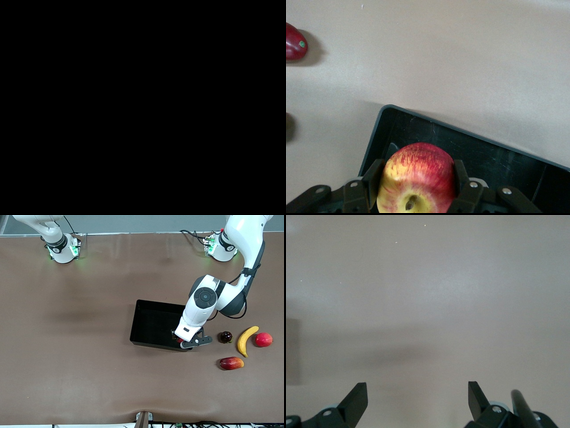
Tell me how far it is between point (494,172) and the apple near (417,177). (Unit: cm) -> 24.8 centimeters
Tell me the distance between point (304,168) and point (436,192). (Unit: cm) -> 30.7 centimeters
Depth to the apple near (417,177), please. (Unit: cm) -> 12.5 centimeters
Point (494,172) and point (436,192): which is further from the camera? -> Point (494,172)
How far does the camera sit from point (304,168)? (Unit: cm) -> 31.5 centimeters
